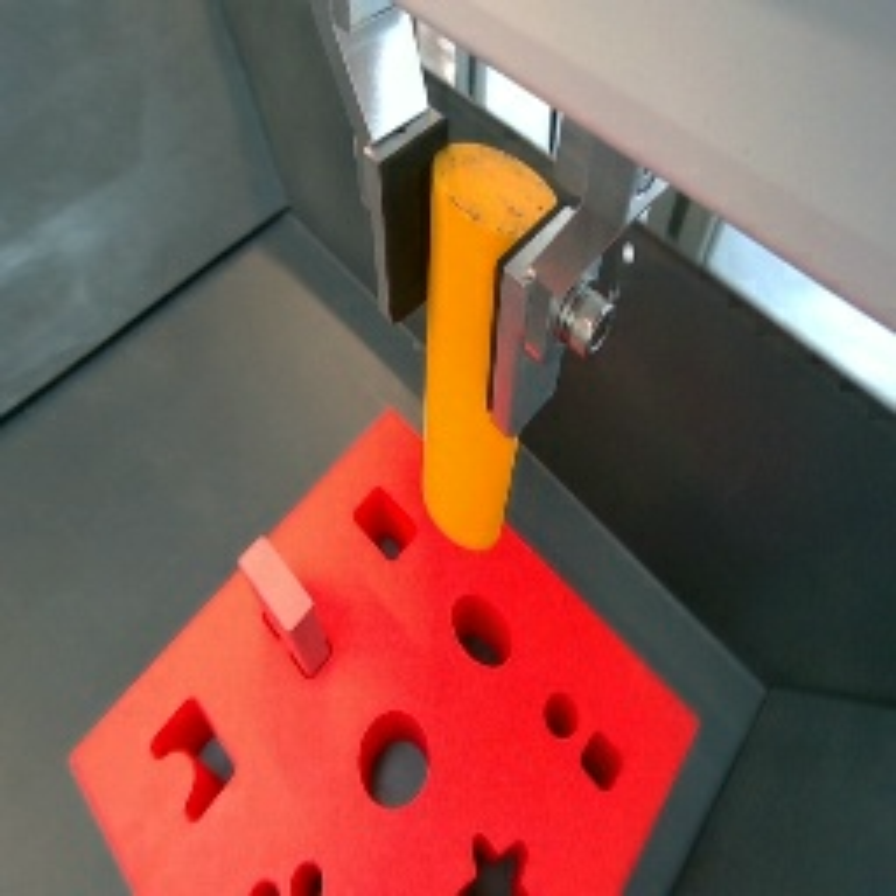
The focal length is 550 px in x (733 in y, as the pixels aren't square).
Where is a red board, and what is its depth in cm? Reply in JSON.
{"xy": [334, 754], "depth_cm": 27.6}
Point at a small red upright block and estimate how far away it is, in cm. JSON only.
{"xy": [292, 607], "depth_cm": 25.5}
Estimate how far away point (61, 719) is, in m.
0.329
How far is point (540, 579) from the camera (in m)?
0.317
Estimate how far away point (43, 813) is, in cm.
30.8
